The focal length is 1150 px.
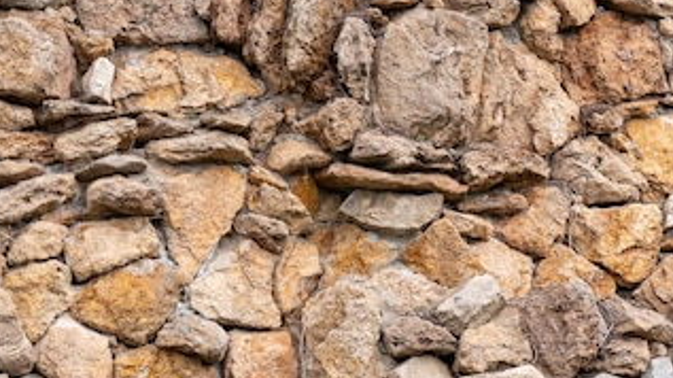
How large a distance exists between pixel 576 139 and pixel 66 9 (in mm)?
1653

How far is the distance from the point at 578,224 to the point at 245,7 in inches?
49.7

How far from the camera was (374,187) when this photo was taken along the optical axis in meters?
3.48

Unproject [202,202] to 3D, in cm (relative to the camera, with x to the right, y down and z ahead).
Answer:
(-39, 4, 341)

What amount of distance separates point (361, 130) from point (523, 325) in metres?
0.76

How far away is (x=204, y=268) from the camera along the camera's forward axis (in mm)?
3396

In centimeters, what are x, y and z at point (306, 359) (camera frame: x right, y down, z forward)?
(-9, 49, 334)

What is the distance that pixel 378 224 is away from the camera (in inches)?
137

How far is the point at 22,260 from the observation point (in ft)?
10.7

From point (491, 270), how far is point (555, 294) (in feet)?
0.68

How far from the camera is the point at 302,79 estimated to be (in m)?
3.50

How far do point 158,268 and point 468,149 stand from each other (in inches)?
39.9

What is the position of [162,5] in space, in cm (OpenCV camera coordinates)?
(-53, -56, 350)

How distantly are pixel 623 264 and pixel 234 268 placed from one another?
1245 millimetres

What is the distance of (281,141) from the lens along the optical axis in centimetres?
351

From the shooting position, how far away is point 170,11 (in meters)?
3.50

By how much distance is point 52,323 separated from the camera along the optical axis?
327cm

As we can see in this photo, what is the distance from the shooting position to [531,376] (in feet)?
10.9
